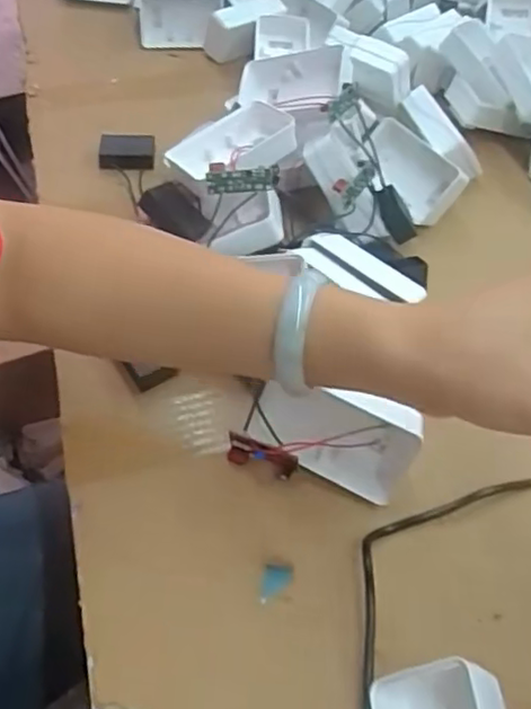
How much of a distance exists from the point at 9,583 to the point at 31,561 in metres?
0.021

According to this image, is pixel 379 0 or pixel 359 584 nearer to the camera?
pixel 359 584

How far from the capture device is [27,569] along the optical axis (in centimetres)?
51.0

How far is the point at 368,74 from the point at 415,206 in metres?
0.127

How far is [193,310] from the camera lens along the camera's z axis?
1.068 ft

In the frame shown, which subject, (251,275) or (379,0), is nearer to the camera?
(251,275)

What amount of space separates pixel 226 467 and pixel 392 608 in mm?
115

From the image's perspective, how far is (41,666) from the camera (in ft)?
1.701

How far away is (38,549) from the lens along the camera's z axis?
1.673 ft

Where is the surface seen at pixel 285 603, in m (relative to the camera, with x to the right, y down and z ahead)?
(0.009, 0.125, 0.380)

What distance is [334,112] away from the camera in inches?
18.78

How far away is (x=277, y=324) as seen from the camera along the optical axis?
0.974 feet

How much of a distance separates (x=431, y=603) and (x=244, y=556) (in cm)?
10.0

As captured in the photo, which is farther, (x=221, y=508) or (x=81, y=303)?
(x=221, y=508)

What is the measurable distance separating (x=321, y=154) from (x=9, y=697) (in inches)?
17.59

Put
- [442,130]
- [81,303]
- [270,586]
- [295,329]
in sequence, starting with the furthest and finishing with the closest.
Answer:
[442,130]
[270,586]
[81,303]
[295,329]

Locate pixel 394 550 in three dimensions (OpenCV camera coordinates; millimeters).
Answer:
(69, 102, 396)

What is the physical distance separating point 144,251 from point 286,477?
162 mm

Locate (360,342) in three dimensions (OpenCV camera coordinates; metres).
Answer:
(0.039, -0.007, 0.284)

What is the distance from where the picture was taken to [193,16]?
2.209 feet

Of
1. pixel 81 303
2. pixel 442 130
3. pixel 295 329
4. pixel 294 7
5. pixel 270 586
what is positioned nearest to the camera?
pixel 295 329

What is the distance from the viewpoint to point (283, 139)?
1.571ft

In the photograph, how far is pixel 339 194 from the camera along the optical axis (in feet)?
1.538
